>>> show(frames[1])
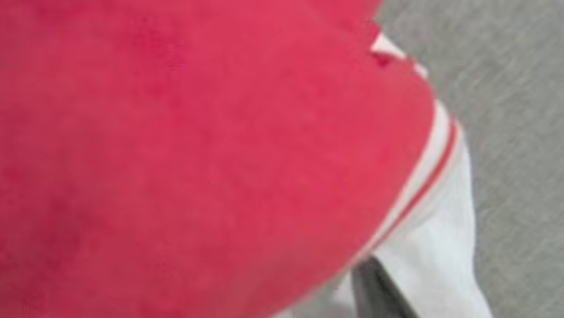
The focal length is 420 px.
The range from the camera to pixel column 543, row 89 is 14.1 cm.
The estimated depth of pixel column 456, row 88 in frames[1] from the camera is 13.9 cm.
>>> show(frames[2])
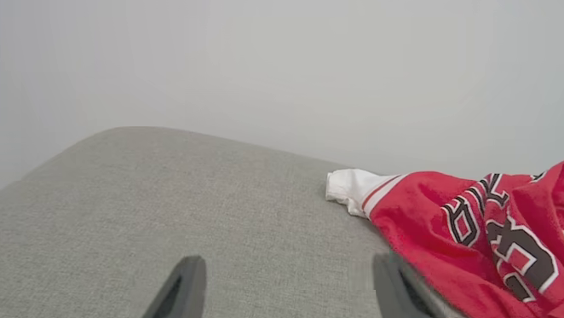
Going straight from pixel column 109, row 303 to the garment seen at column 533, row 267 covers 29.3 cm.
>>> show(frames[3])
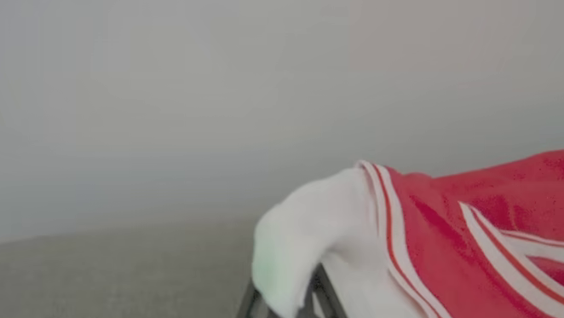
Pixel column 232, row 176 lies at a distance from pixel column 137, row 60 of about 13.3 cm.
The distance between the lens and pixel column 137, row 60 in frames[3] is 33.4 cm.
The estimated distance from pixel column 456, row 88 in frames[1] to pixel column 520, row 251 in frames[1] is 5.9 cm.
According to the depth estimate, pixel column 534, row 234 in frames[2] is 30.3 cm from the camera.
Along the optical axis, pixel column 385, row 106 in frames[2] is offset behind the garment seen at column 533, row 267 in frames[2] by 38.1 cm.
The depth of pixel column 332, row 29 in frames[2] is 63.4 cm.
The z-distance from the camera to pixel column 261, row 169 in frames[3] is 40.0 cm.
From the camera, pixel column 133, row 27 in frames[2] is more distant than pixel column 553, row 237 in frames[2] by 37.0 cm.
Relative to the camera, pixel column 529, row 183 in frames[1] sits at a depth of 13.8 cm.
